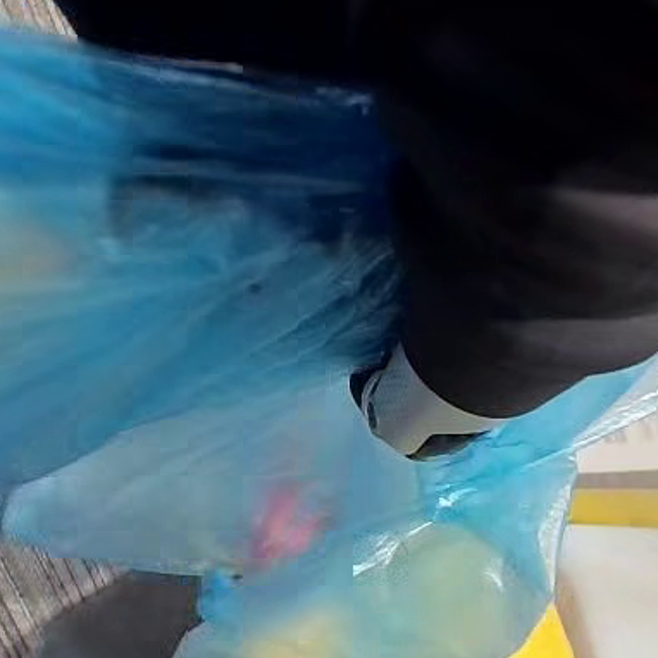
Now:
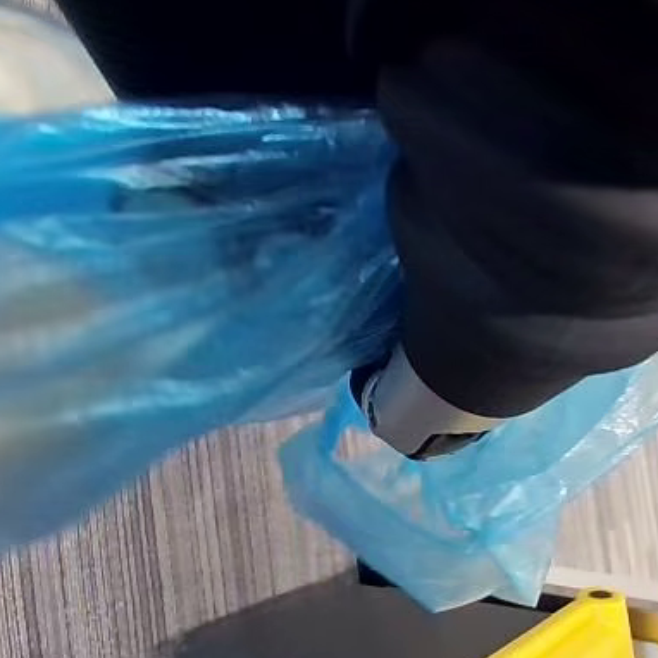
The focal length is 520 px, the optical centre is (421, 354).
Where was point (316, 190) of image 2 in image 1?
moved
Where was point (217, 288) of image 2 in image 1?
moved
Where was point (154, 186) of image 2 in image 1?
moved
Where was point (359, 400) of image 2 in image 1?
on the gripper
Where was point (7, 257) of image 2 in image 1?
moved
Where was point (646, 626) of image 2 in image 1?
hidden
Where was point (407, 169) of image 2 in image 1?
on the gripper
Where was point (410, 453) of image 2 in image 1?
on the gripper
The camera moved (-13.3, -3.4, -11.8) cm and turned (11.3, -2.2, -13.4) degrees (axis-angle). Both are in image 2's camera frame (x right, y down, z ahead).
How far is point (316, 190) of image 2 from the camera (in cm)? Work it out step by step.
Match in image 1: it moved, so can't triangulate
Depth by eye ≈ 8.5 cm
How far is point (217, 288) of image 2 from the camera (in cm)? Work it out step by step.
Match in image 1: it moved, so can't triangulate
Depth by eye ≈ 9.1 cm
